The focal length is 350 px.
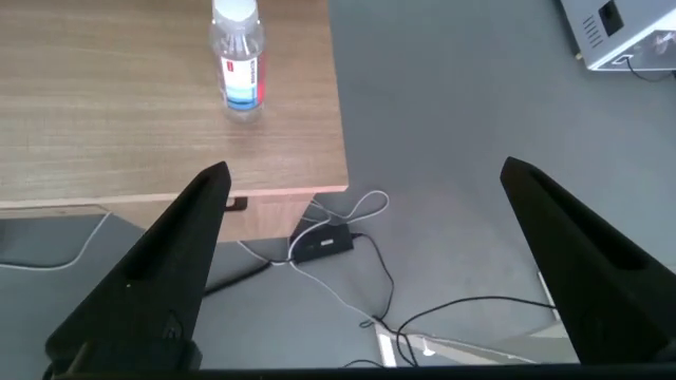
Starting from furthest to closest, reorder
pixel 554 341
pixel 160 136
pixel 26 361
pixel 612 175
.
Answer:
pixel 612 175
pixel 26 361
pixel 554 341
pixel 160 136

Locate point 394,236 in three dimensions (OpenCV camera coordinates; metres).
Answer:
(0.215, 0.182, 1.299)

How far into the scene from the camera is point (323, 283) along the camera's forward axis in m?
1.185

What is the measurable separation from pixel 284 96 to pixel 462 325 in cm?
112.8

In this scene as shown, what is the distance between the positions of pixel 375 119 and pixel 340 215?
0.432 m

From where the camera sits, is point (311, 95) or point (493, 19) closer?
point (311, 95)

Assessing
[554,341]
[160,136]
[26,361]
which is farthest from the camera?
[26,361]

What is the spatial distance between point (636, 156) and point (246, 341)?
1.917 meters

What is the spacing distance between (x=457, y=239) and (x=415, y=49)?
0.858 meters

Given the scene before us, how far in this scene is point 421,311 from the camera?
1.245 metres

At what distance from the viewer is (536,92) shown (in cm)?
161.6

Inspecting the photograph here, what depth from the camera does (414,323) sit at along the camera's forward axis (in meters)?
1.233

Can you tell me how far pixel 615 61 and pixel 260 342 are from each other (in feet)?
6.713

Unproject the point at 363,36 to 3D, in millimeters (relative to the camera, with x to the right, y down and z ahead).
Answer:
(115, -668, 1504)

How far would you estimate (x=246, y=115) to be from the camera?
449 millimetres

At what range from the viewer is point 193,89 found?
47.5 centimetres

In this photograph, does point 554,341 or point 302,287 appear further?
point 302,287

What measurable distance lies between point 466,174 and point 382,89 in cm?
50.2

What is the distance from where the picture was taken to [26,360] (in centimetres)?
88.7

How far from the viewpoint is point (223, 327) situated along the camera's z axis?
1.090 metres

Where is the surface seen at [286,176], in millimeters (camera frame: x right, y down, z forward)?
(-70, -16, 476)

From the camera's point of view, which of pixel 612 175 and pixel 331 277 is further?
pixel 612 175

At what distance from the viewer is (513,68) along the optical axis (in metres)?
1.629
